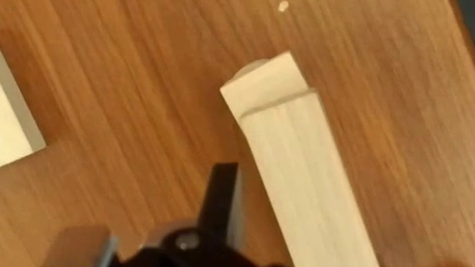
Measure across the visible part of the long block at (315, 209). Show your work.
Actual span ≈ 2.9 cm
Endpoints: (279, 223), (353, 195)
Span in the image = √((353 − 279)² + (223 − 195)²) = 79 px
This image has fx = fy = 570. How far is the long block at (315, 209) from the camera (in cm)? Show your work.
Distance from the camera = focal length × actual span / span in the image = 570 × 2.9 / 79 = 20.9 cm
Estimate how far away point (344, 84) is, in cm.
27.6
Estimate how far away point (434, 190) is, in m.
0.284
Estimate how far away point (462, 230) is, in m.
0.287
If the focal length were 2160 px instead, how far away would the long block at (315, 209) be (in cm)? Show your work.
Distance from the camera = focal length × actual span / span in the image = 2160 × 2.9 / 79 = 79.3 cm
